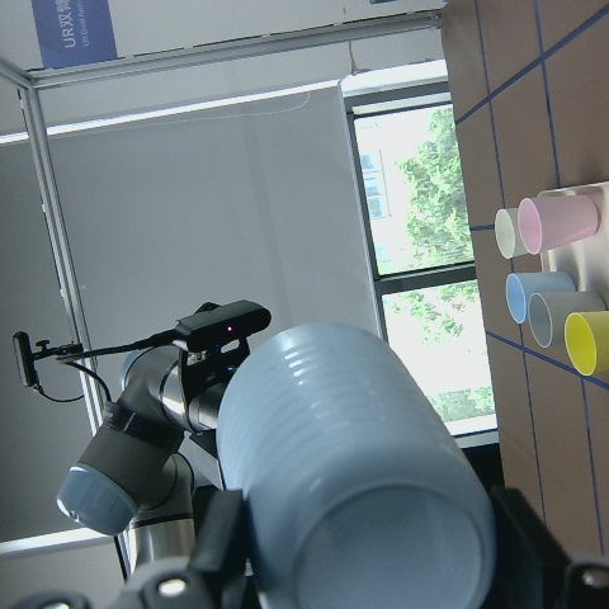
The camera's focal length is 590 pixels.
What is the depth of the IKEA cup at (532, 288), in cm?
91.0
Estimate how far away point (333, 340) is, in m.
0.18
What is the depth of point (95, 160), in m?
2.27
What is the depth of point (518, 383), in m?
1.23
